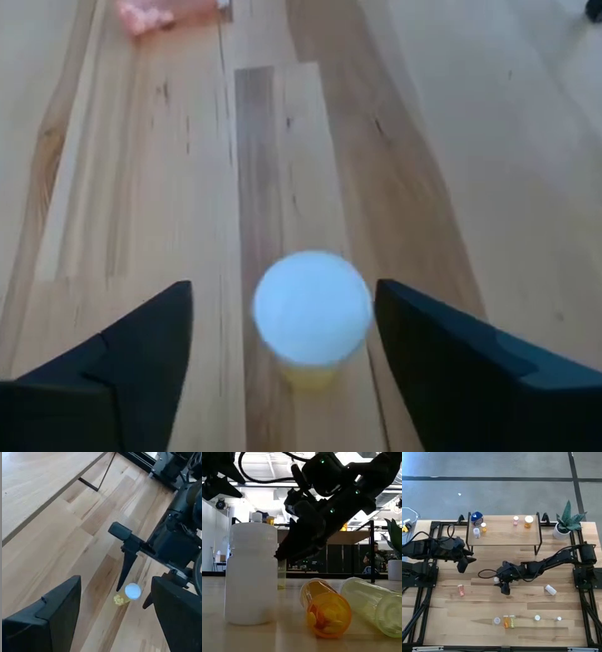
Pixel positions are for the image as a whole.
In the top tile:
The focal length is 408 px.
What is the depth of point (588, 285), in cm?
14.6
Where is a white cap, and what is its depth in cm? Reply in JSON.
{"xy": [311, 313], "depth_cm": 9.0}
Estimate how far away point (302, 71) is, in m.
0.212
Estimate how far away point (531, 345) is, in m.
0.069
